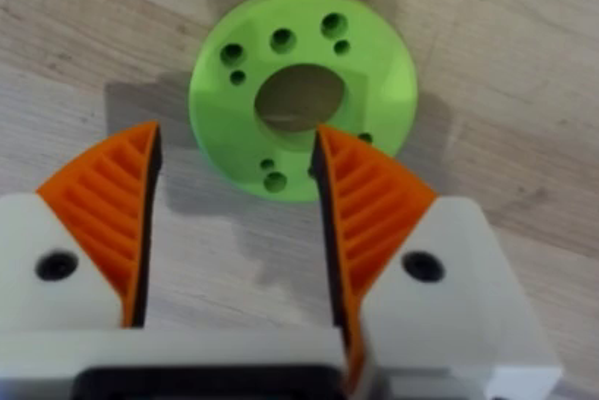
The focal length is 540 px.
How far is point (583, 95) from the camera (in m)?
0.231
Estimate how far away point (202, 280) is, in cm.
27.5
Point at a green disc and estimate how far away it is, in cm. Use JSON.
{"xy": [302, 31], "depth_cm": 20.0}
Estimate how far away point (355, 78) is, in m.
0.207
